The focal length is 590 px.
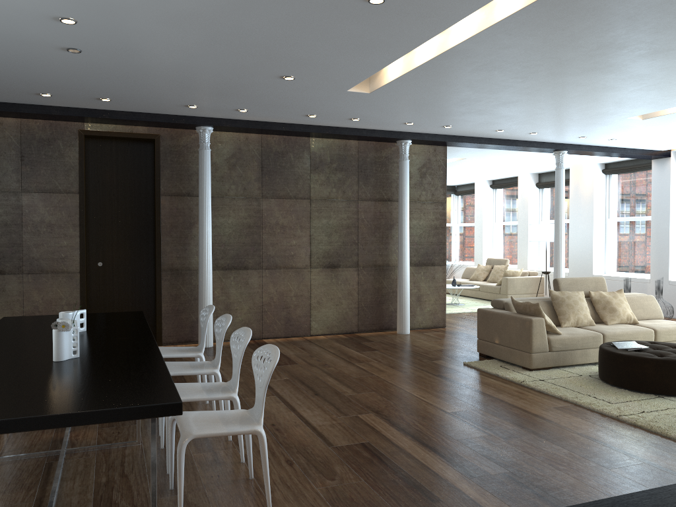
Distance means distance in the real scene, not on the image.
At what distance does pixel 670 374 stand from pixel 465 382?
5.99 ft

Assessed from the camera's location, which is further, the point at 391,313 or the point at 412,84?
the point at 391,313

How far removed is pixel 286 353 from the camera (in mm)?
7319

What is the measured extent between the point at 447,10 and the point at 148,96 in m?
3.71

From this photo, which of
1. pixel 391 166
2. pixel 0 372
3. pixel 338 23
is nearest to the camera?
pixel 0 372

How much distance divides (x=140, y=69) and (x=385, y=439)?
3913mm

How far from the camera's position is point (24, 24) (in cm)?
425

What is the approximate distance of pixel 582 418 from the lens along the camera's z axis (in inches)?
185

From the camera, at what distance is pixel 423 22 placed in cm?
421

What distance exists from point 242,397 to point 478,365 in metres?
2.74

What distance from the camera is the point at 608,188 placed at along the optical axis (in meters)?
12.3

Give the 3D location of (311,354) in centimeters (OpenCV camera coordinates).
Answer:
(-33, 125, 724)

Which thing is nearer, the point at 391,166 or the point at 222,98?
the point at 222,98

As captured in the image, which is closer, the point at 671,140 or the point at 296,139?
the point at 296,139

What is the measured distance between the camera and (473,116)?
24.6ft

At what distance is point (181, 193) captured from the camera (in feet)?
25.8

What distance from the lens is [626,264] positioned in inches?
466

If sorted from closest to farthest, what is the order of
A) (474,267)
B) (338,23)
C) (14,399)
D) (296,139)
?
(14,399) → (338,23) → (296,139) → (474,267)

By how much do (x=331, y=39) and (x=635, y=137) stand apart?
6.47 meters

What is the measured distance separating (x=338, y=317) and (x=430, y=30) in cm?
513

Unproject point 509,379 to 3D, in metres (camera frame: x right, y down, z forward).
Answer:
(1.74, 1.28, 5.93)

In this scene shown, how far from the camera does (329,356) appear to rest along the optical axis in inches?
282

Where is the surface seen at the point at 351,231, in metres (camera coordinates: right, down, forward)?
(0.20, -0.33, 8.76)
